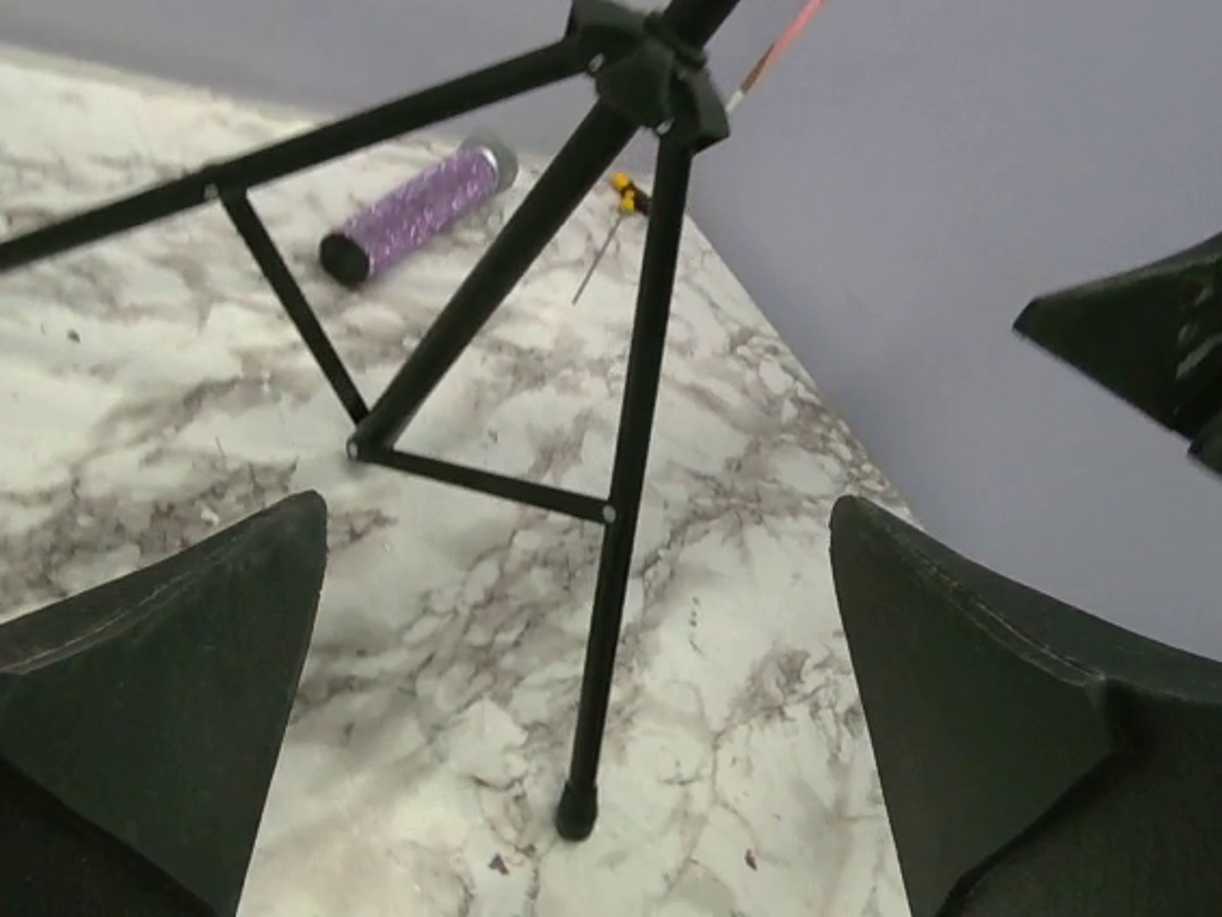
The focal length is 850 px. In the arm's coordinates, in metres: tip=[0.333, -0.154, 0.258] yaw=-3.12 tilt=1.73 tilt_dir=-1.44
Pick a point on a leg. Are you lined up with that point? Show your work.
Leg: at (576, 814)
Where the gripper would land, going straight down: below the picture
Error right in the picture ≈ 0.147 m
Error up in the picture ≈ 0.075 m
Picture right, in the arm's axes = (cos(yaw), sin(yaw)) = (cos(-3.12), sin(-3.12)) = (-1.000, -0.022)
Picture up, in the arm's axes = (-sin(yaw), cos(yaw)) = (0.022, -1.000)
Move = error right · picture right + error up · picture up = 0.147 · (-1.000, -0.022) + 0.075 · (0.022, -1.000) = (-0.145, -0.078) m
Target = tip + move = (0.333, -0.154) + (-0.145, -0.078) = (0.188, -0.232) m
Length of the move = √((-0.145)² + (-0.078)²) = 0.165 m
Lined up (within 0.02 m)? 0.165 ≥ 0.02, so no
